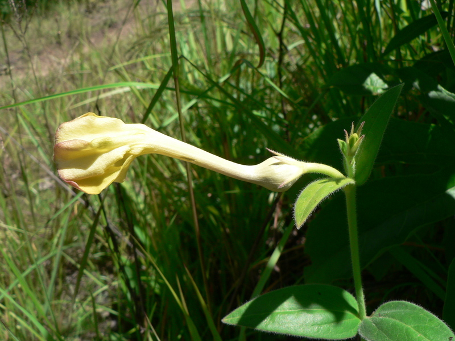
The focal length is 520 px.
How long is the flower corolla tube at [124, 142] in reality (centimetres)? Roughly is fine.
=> 6
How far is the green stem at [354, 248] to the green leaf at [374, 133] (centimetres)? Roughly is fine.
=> 3
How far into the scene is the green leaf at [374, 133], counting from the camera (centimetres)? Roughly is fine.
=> 13
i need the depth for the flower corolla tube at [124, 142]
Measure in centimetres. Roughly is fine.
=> 13
